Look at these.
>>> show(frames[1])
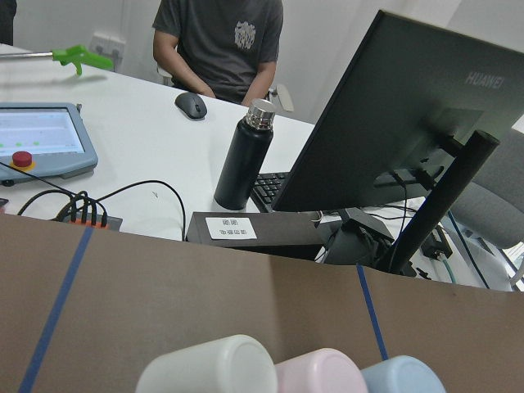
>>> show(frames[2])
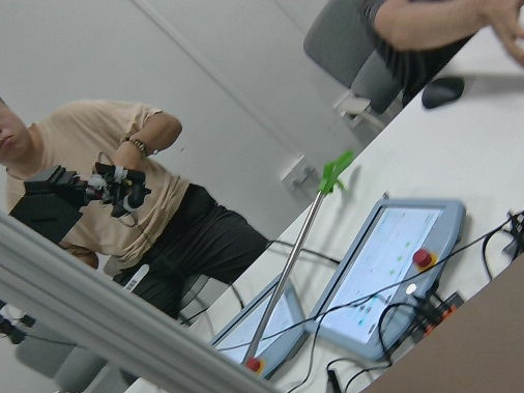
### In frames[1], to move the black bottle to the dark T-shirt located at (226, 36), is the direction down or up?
Up

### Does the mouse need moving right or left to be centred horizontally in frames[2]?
Left

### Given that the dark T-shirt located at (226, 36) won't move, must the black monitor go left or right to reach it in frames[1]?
Left

